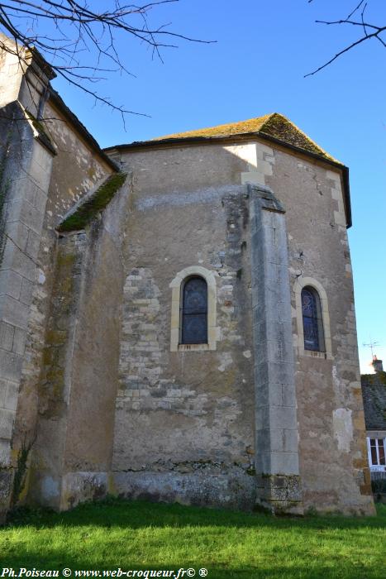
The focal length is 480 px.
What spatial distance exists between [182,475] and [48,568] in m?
4.62

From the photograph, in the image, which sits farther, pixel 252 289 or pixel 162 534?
pixel 252 289

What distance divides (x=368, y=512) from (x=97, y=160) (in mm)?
9619

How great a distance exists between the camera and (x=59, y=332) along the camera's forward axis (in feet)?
27.9

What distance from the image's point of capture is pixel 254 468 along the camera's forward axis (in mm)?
8852

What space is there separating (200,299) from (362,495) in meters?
5.21

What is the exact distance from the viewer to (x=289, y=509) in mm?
7930

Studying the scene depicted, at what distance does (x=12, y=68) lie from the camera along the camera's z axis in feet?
28.9

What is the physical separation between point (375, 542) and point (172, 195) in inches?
322

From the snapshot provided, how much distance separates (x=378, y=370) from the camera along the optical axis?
24281mm

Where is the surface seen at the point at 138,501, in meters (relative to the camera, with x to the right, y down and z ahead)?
(-1.03, 3.99, 8.98)

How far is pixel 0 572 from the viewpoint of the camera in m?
4.67

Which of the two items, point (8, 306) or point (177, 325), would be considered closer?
point (8, 306)

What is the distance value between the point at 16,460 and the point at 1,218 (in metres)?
3.85

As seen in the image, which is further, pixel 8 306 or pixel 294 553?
pixel 8 306

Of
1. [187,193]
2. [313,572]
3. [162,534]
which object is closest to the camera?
[313,572]

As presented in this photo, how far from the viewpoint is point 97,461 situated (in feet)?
29.1

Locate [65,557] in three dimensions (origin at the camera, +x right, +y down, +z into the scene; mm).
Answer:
(-1401, 2943, 5254)

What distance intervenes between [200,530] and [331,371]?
4930 mm

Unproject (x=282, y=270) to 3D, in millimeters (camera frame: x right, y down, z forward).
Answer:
(1807, -376, 9664)

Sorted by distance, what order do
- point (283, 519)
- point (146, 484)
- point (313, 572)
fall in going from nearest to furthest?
point (313, 572) < point (283, 519) < point (146, 484)

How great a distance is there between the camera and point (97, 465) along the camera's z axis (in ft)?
29.1

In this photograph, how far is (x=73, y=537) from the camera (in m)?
6.06
